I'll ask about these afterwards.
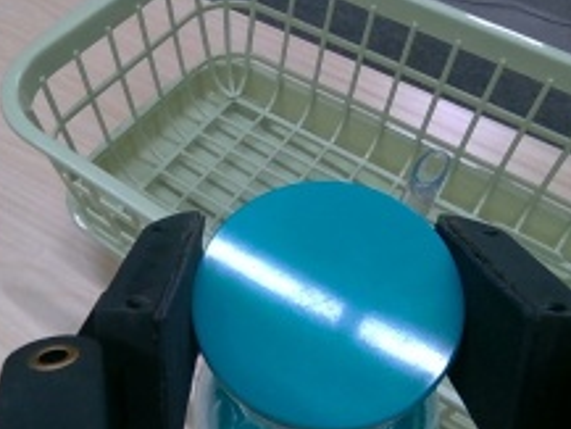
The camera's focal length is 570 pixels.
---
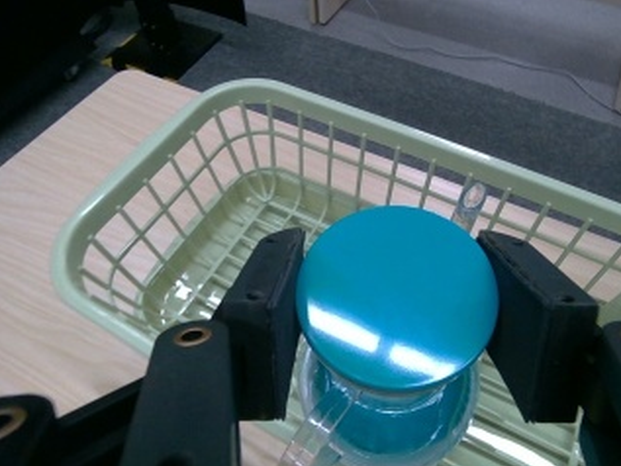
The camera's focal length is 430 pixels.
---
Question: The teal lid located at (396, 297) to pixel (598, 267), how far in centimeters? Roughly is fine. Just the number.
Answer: 43

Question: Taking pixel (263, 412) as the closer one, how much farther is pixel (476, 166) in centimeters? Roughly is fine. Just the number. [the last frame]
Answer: 23

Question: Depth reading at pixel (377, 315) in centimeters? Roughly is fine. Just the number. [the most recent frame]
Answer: 8

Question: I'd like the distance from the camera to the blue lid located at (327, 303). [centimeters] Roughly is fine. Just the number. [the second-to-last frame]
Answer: 8

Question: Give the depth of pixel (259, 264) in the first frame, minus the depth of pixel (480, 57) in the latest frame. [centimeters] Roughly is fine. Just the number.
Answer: -147

